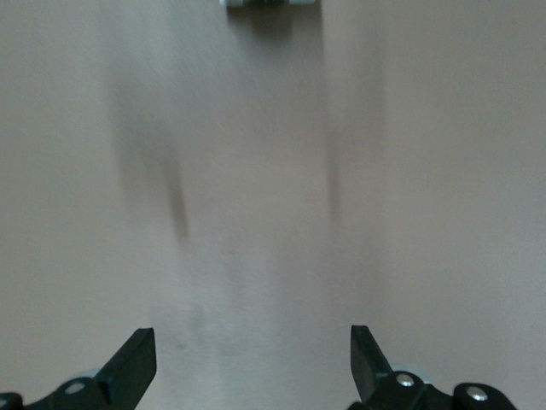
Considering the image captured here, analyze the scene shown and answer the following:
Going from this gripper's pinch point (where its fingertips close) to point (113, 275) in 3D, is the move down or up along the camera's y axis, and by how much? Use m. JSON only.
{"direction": "up", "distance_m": 0.022}

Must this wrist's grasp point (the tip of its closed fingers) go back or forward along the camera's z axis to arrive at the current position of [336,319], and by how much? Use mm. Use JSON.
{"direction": "forward", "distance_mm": 61}

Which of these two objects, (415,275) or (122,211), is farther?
(415,275)

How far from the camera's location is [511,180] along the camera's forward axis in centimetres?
22.1

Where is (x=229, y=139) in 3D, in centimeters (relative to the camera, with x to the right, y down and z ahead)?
(-2.7, -4.0, 19.1)

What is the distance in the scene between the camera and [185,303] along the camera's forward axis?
0.209 meters

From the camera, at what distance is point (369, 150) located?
0.204m

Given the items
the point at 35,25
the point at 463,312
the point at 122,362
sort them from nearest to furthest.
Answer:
1. the point at 122,362
2. the point at 35,25
3. the point at 463,312

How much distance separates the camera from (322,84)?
7.54 inches

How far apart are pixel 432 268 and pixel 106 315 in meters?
0.216

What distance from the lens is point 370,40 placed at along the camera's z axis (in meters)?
0.190

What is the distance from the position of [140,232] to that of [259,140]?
3.52 inches

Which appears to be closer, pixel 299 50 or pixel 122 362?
pixel 122 362

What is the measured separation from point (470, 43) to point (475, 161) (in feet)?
0.236

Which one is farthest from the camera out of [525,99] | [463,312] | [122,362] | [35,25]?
[463,312]

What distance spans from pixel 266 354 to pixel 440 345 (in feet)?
0.423

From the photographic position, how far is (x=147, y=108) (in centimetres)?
18.2

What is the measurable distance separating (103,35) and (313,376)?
0.247m

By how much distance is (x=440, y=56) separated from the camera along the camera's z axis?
197 millimetres

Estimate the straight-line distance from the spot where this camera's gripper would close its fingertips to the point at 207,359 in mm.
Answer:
75

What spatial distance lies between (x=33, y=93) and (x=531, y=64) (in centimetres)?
29.1

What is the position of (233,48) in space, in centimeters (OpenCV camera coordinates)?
(-2.3, -8.8, 18.1)

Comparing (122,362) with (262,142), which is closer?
(122,362)

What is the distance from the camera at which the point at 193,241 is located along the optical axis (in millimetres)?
201

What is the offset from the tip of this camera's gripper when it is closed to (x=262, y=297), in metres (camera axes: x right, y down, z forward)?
(0.002, -0.005, 0.050)

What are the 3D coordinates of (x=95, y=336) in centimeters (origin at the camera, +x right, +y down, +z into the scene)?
(-11.3, 8.0, 20.5)

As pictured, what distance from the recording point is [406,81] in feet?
0.649
